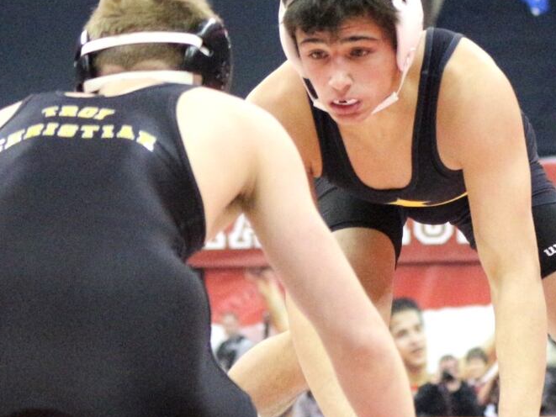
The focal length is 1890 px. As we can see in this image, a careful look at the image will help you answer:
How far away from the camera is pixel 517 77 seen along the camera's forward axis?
689 inches

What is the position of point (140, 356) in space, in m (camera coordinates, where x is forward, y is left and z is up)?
(2.76, 0.20, -0.21)

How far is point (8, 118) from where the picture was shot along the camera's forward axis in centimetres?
308

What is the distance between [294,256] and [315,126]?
1.32 meters

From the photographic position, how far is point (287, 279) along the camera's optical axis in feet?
9.73

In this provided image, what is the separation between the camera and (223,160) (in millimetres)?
2935

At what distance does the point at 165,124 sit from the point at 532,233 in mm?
1257

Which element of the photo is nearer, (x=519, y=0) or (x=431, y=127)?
(x=431, y=127)

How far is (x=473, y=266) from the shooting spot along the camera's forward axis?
12.8m

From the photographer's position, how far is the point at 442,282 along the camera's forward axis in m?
12.8

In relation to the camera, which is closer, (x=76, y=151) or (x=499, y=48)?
(x=76, y=151)

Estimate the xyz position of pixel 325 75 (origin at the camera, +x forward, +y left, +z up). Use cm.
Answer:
(366, -9, 26)

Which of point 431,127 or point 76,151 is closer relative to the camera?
point 76,151

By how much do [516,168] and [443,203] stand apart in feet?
1.47

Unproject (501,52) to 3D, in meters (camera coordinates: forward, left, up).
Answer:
(17.67, -2.10, 1.46)

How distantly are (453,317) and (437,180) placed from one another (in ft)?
27.9

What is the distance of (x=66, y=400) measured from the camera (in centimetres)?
276

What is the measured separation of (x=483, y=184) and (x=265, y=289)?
8682 millimetres

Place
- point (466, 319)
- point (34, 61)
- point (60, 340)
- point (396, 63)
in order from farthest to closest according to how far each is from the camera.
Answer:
point (34, 61) → point (466, 319) → point (396, 63) → point (60, 340)

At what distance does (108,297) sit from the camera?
2771 millimetres

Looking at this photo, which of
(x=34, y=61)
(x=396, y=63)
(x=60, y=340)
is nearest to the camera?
(x=60, y=340)

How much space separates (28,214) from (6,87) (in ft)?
48.6

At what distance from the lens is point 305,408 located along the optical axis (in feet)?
40.8
